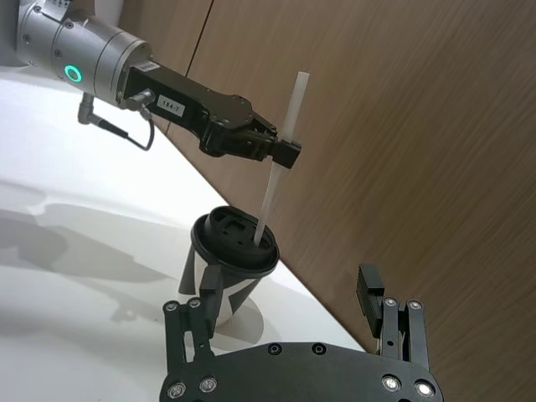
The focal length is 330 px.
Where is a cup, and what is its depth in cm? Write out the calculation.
Location: (222, 234)
Edges: (192, 242), (256, 285)
Span in the image = √((256 − 192)² + (285 − 242)²) = 77 px
Actual span ≈ 7.1 cm
Depth = focal length × actual span ÷ span in the image = 330 × 7.1 ÷ 77 = 30.4 cm
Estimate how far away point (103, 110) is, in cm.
67.3
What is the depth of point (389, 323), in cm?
14.1
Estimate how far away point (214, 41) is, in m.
0.60
